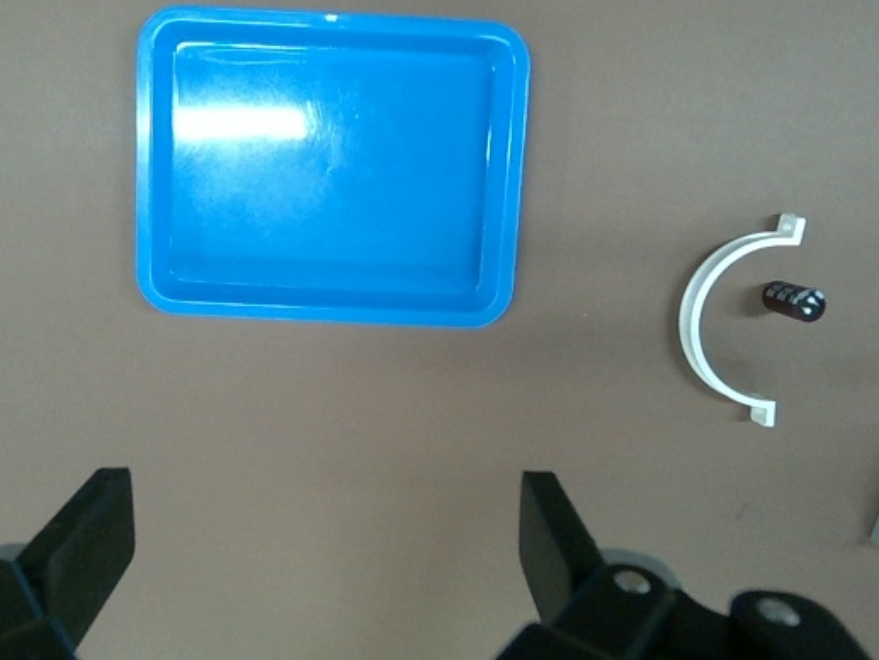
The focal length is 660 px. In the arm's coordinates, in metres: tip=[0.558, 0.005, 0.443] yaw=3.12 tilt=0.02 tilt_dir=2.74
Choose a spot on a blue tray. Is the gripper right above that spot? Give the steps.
Blue tray: at (328, 303)
Spot straight below the gripper: (349, 280)
Gap right in the picture ≈ -0.019 m
Gap up in the picture ≈ -0.018 m
Picture right, in the arm's axes = (cos(yaw), sin(yaw)) = (cos(3.12), sin(3.12)) = (-1.000, 0.022)
Picture up, in the arm's axes = (-sin(yaw), cos(yaw)) = (-0.022, -1.000)
Move = gap right * picture right + gap up * picture up = -0.019 * (-1.000, 0.022) + (-0.018) * (-0.022, -1.000) = (0.019, 0.018) m
Target = tip + move = (0.558, 0.005) + (0.019, 0.018) = (0.577, 0.023) m
Distance to move = sqrt(0.019^2 + 0.018^2) = 0.026 m
Lined up (within 0.02 m)? 0.026 >= 0.02, so no
